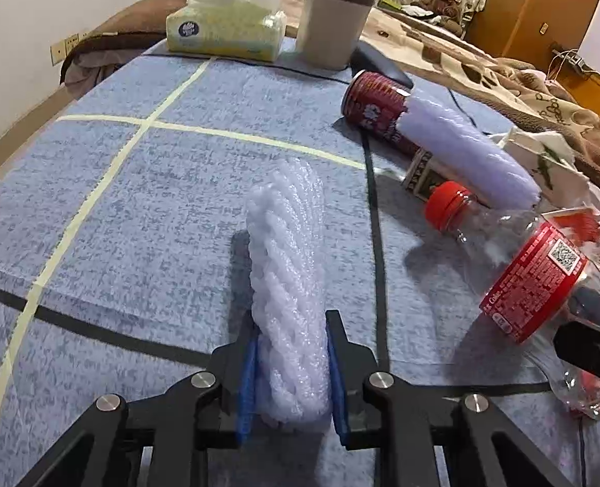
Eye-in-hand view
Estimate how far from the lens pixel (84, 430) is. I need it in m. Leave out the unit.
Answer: 0.053
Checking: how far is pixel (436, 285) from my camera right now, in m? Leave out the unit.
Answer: 0.171
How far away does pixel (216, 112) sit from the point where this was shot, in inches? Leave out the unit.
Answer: 9.0
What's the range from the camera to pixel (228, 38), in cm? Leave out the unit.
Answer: 29.5
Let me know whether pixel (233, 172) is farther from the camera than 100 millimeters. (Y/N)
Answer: Y
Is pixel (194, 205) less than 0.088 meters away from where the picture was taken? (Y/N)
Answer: N
